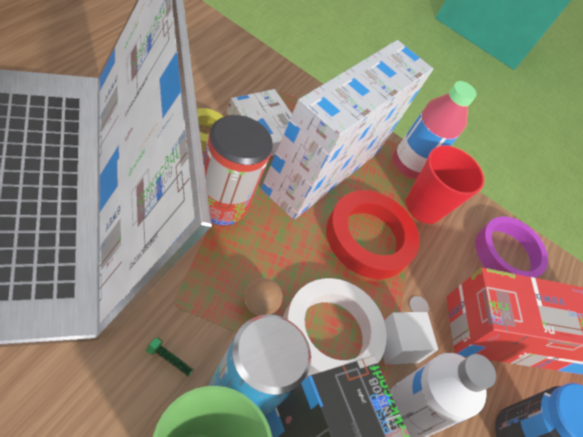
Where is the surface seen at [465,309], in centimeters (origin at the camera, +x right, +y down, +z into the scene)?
(20.0, 10.5, 62.4)

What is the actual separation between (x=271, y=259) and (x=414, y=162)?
257 millimetres

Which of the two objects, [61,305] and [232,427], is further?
[61,305]

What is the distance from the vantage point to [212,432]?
0.489 meters

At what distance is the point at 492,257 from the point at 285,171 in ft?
0.971

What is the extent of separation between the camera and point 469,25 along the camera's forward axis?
2220mm

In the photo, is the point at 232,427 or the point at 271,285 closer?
the point at 232,427

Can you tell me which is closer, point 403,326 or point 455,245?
point 403,326

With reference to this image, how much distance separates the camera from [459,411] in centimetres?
48.5

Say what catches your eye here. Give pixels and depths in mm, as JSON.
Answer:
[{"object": "can", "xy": [234, 166], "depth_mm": 538}, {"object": "box", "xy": [342, 127], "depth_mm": 547}]

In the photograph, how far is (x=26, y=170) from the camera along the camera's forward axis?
22.90 inches

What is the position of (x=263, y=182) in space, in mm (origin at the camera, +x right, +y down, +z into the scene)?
(-34, -44, 664)

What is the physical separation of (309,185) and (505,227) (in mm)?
314

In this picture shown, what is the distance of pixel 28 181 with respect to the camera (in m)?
0.574

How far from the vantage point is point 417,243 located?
67.0 cm

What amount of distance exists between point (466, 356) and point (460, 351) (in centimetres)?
1.7

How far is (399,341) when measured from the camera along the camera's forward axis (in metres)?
0.566

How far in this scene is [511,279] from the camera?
2.005 feet
